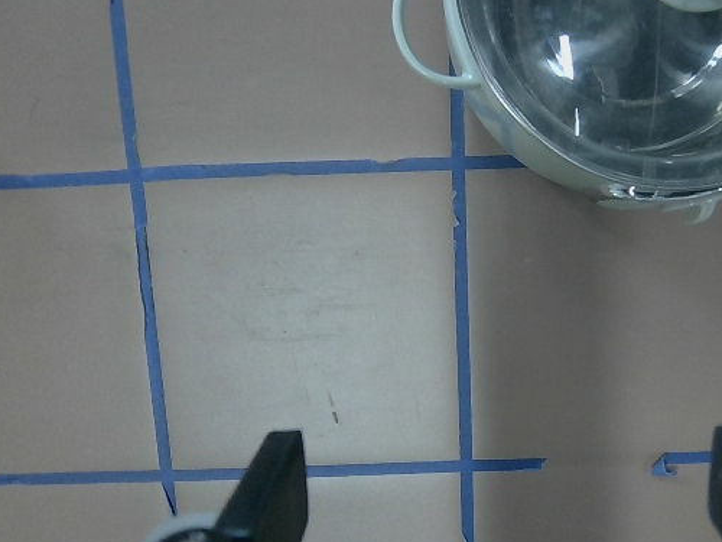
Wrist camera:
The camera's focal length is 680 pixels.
From the fingertips, the distance to the lid at <669, 100> comes to 34.6 centimetres.
